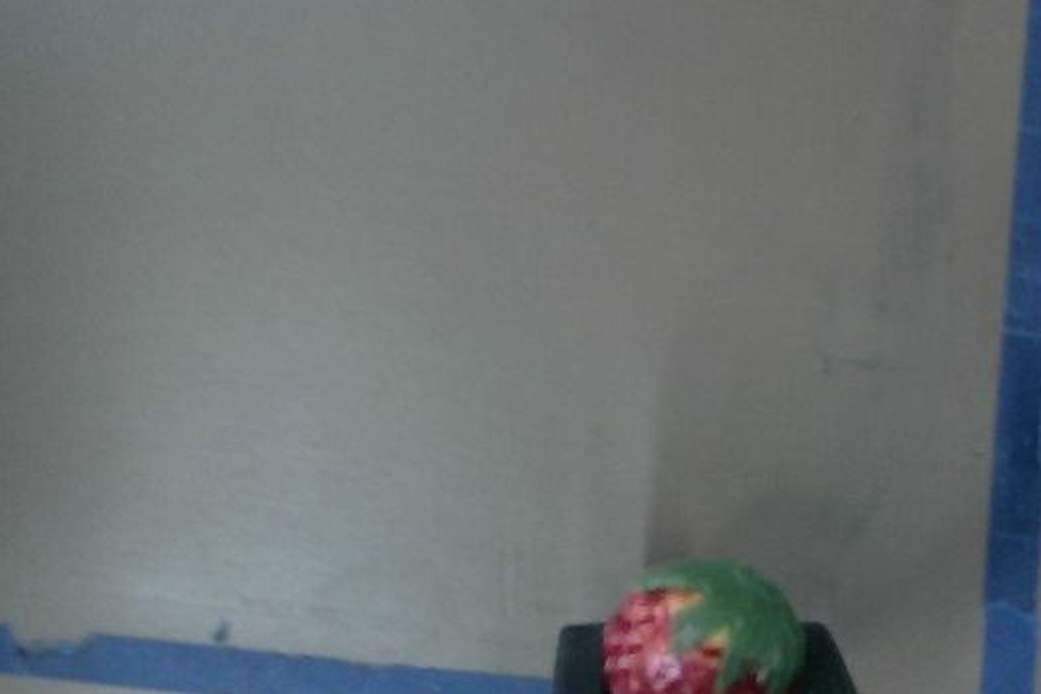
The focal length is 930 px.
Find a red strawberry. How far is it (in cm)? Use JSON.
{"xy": [703, 646], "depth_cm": 13.3}
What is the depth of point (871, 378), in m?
0.172
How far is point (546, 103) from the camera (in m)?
0.173
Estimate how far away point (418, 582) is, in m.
0.177
